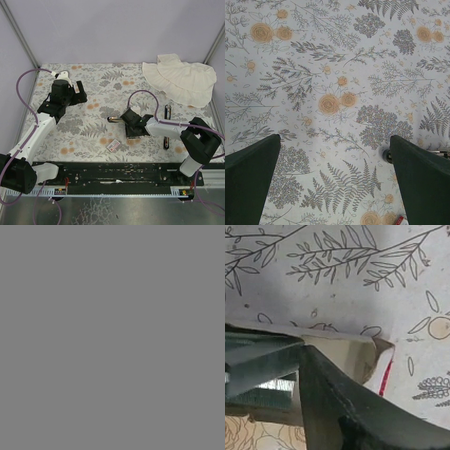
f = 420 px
Tell me the distance from the viewpoint to the staples located at (250, 363).
A: 25.1 centimetres B: 14.7 centimetres
B: 14.7 centimetres
Tell me the distance from the viewpoint to the surface at (250, 444).
A: 36.2 centimetres B: 17.7 centimetres
B: 17.7 centimetres
Tell me the distance from the viewpoint to the surface at (232, 380).
A: 14.8 centimetres B: 24.7 centimetres C: 8.9 centimetres
A: 14.8 centimetres
Tell me the distance from the viewpoint to the surface at (263, 285).
A: 22.7 centimetres B: 14.6 centimetres
B: 14.6 centimetres
Tell me the distance from the viewpoint to the surface at (260, 425).
A: 17.3 centimetres B: 8.1 centimetres C: 3.8 centimetres
A: 17.3 centimetres
